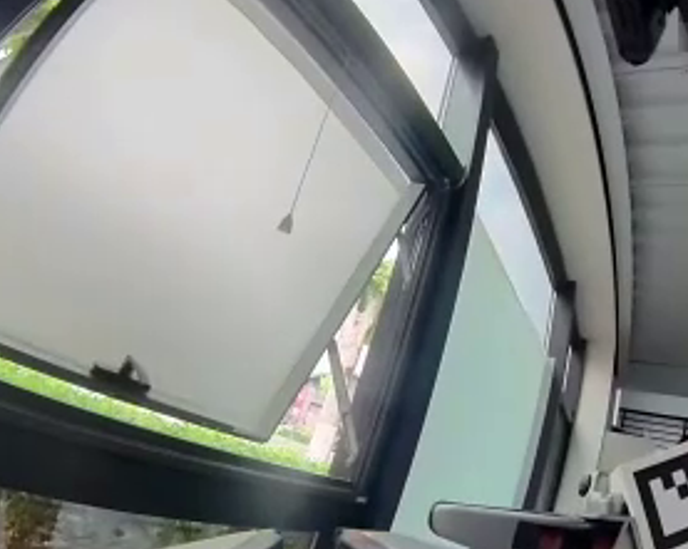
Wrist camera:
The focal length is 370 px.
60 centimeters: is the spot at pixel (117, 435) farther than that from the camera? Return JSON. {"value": false}
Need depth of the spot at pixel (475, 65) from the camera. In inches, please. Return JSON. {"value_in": 48.8}
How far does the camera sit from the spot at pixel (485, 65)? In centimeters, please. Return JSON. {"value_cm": 121.6}
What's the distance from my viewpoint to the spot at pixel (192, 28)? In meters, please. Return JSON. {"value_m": 0.601}
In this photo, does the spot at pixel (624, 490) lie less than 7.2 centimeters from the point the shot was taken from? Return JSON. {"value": false}
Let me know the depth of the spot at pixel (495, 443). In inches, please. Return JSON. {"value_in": 59.3}
